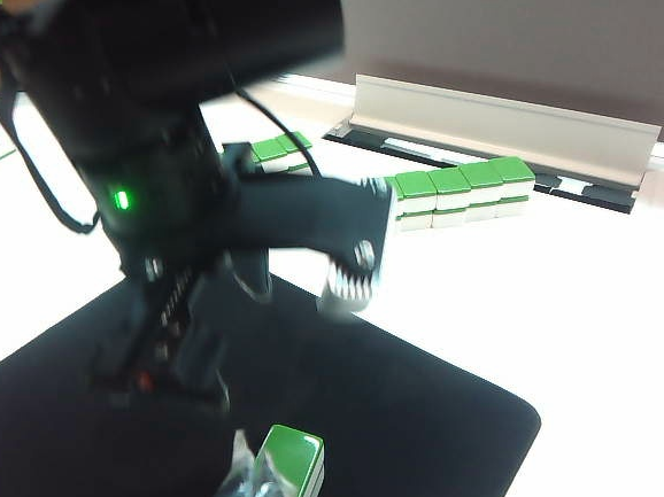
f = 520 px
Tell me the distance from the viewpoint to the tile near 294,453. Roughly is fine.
Around 299 mm.
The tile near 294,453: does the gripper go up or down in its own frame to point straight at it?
Down.
